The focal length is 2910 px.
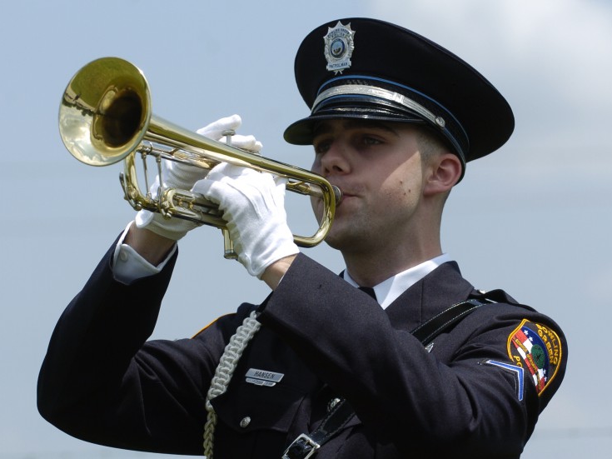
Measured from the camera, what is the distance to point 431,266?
11442 mm

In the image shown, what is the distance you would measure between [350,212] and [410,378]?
6.49ft

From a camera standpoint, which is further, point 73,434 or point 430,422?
point 73,434

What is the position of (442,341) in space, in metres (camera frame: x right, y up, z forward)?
(0.50, -0.41, 10.58)

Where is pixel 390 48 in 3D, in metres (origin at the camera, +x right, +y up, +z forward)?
(0.35, 0.74, 11.90)

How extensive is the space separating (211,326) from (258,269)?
2.47m

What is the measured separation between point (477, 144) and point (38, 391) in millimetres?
2634

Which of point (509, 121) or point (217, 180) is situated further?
point (509, 121)

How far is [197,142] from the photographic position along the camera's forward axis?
32.3 feet

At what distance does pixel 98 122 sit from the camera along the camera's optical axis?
10107 millimetres

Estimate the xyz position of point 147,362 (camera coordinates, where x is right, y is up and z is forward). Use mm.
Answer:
(-605, -510, 11161)

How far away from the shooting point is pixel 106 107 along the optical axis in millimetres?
10138

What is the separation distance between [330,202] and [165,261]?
2.34 feet

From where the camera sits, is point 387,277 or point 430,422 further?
point 387,277

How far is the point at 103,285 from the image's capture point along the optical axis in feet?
34.2

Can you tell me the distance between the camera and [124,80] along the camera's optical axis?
10020 mm

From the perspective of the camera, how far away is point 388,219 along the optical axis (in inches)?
443

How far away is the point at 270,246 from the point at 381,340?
0.59 meters

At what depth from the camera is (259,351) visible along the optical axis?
36.2 feet

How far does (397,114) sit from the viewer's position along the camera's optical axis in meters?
11.5

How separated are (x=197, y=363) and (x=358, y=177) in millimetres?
994
